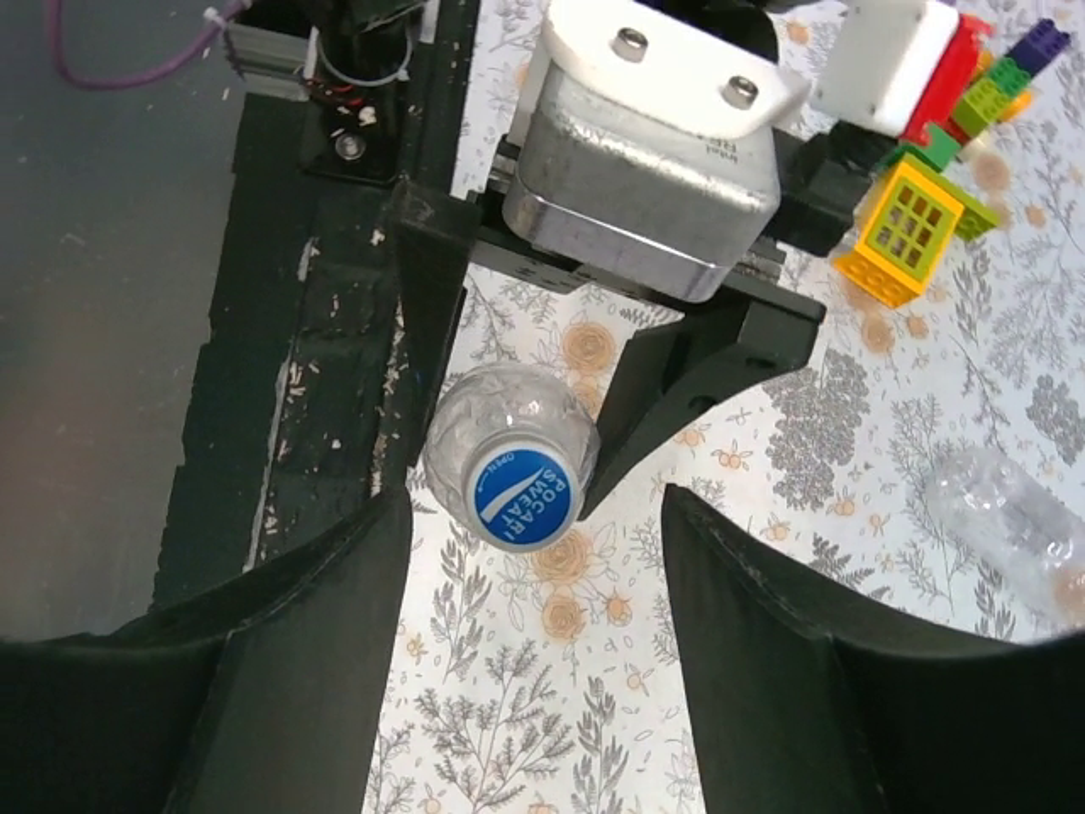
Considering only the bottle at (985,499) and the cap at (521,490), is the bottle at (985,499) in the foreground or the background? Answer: the background
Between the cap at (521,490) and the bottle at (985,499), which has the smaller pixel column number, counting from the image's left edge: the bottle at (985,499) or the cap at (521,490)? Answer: the cap
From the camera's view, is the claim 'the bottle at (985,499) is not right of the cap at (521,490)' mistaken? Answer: yes
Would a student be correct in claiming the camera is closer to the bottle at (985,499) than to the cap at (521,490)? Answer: no
